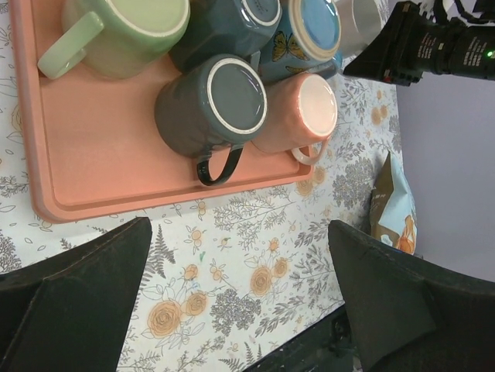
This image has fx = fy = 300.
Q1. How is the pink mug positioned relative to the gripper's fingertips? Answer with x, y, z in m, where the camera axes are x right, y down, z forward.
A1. (0.068, -0.096, 0.185)

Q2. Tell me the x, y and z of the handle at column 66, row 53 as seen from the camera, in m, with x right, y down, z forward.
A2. (-0.130, -0.100, 0.223)

